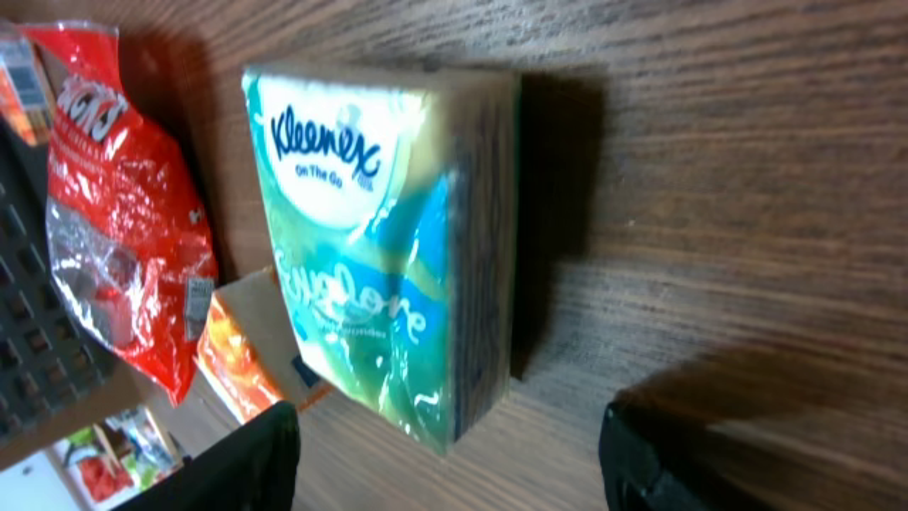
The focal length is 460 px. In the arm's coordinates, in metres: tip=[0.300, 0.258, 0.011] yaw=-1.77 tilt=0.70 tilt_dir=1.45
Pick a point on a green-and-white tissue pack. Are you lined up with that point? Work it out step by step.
Green-and-white tissue pack: at (386, 144)
Going straight down, the gripper lands at: (448, 424)
Offset right in the image ≈ -0.008 m
Offset up in the image ≈ 0.056 m
Image right, in the arm's axes = (cos(yaw), sin(yaw)) = (cos(-1.77), sin(-1.77)) = (-0.198, -0.980)
Image up, in the arm's axes = (-sin(yaw), cos(yaw)) = (0.980, -0.198)
Move = offset right × image right + offset up × image up = -0.008 × (-0.198, -0.980) + 0.056 × (0.980, -0.198) = (0.056, -0.003) m
New position = tip + move = (0.300, 0.258) + (0.056, -0.003) = (0.356, 0.255) m
Distance to move = √(0.056² + (-0.003)²) = 0.056 m
Lined up (within 0.02 m)? 0.056 ≥ 0.02, so no
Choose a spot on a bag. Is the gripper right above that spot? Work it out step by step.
Bag: at (134, 267)
Going straight down, the gripper lands at: (448, 424)
Offset right in the image ≈ -0.178 m
Offset up in the image ≈ -0.025 m (as if seen from straight overhead; perspective puts the point's pixel above the landing spot)
Image right, in the arm's axes = (cos(yaw), sin(yaw)) = (cos(-1.77), sin(-1.77)) = (-0.198, -0.980)
Image up, in the arm's axes = (-sin(yaw), cos(yaw)) = (0.980, -0.198)
Move = offset right × image right + offset up × image up = -0.178 × (-0.198, -0.980) + (-0.025) × (0.980, -0.198) = (0.011, 0.179) m
New position = tip + move = (0.300, 0.258) + (0.011, 0.179) = (0.311, 0.437) m
Distance to move = √(0.011² + 0.179²) = 0.179 m
Lined up (within 0.02 m)? 0.179 ≥ 0.02, so no
